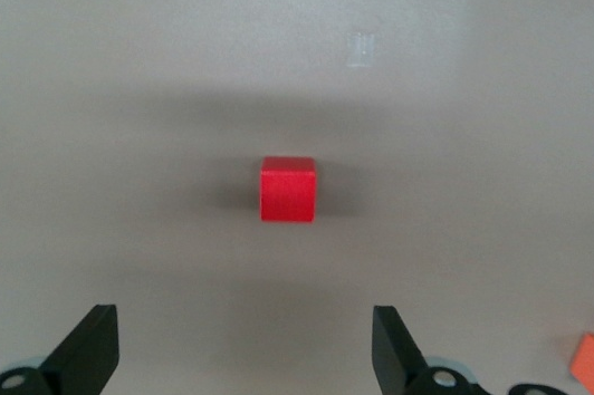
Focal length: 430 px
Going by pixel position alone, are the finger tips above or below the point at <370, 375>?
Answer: above
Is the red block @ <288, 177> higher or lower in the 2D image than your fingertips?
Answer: higher
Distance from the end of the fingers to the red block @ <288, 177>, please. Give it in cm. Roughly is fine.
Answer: 22
